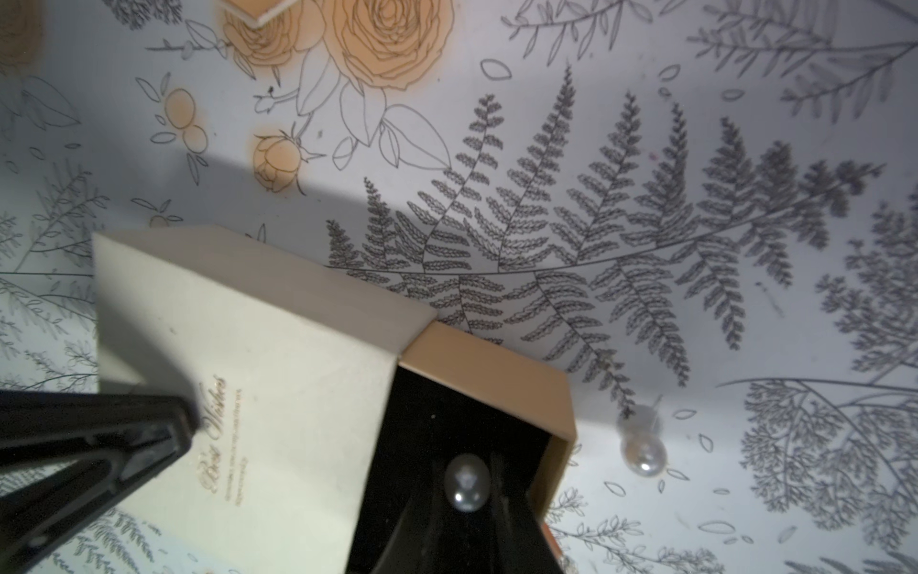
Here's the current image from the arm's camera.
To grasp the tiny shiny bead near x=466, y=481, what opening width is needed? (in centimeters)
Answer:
Around 1.1 cm across.
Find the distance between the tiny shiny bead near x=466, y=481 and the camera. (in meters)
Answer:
Around 0.077 m.
